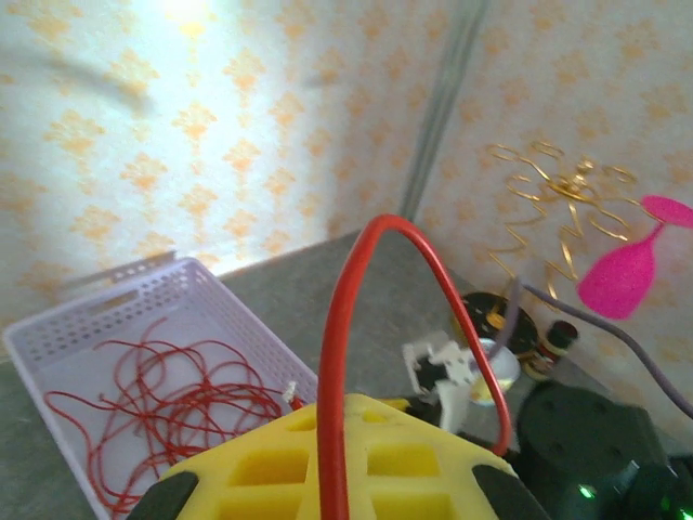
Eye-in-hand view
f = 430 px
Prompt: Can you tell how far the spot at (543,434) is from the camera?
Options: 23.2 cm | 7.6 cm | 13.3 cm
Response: 23.2 cm

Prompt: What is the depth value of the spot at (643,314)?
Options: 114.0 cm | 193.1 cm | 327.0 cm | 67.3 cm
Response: 67.3 cm

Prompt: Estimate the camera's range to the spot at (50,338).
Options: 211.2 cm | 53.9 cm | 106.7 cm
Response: 53.9 cm

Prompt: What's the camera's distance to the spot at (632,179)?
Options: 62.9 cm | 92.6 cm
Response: 62.9 cm

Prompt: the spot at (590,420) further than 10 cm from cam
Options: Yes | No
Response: Yes

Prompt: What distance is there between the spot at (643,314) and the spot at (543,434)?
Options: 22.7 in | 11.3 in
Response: 22.7 in

